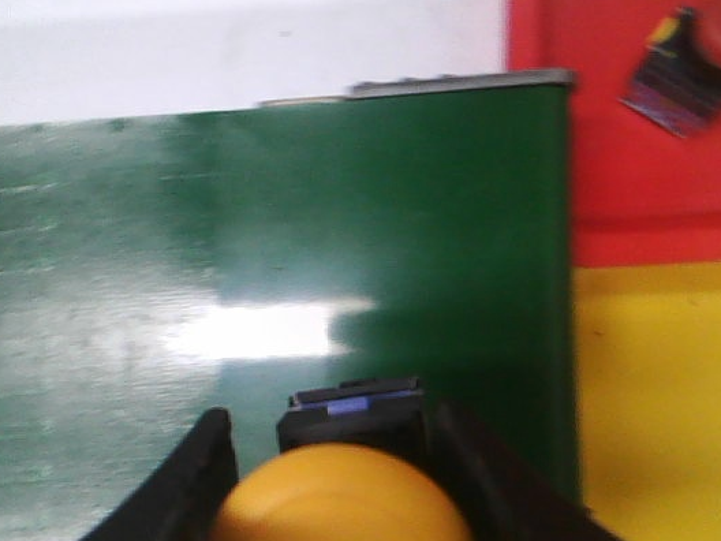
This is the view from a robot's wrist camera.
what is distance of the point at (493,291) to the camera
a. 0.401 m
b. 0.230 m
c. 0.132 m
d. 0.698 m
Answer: b. 0.230 m
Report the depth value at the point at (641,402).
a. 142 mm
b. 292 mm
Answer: b. 292 mm
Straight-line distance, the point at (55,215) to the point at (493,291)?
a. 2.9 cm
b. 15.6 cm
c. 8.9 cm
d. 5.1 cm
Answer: b. 15.6 cm
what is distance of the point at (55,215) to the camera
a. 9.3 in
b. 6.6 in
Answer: a. 9.3 in
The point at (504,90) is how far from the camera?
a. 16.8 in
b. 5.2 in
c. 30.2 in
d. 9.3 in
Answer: d. 9.3 in
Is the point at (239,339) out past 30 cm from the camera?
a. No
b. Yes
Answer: a. No
